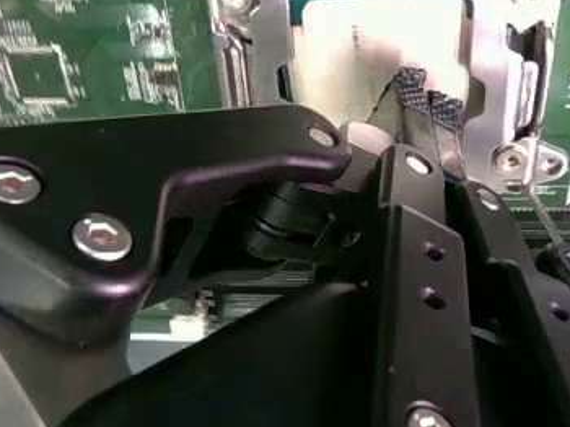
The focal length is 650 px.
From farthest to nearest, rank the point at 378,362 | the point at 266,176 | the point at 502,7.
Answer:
the point at 502,7, the point at 266,176, the point at 378,362

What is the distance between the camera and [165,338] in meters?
0.221

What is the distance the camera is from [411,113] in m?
0.141

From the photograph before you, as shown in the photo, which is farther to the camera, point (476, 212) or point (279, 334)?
point (476, 212)

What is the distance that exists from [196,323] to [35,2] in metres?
0.101

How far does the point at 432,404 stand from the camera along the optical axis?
66 millimetres

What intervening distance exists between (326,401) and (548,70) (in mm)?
110

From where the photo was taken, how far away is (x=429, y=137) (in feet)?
0.446

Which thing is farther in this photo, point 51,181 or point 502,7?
point 502,7

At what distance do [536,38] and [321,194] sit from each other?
7.9cm

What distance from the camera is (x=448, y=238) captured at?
9.7 centimetres

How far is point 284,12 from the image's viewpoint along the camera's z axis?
15.0cm

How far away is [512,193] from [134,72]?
0.354 ft

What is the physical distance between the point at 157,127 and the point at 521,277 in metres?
0.058

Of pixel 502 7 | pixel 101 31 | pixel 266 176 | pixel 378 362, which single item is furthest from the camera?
pixel 101 31

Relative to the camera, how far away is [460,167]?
130mm

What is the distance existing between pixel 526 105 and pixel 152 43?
0.096m

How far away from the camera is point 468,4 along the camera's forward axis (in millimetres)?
138

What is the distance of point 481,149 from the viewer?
158 millimetres

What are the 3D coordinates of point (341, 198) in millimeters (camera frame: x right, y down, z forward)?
(10, -3, 111)

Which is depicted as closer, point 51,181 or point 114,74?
point 51,181

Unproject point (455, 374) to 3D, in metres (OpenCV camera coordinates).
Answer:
(0.019, 0.018, 0.071)

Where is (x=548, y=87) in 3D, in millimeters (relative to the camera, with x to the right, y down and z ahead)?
(68, -32, 159)
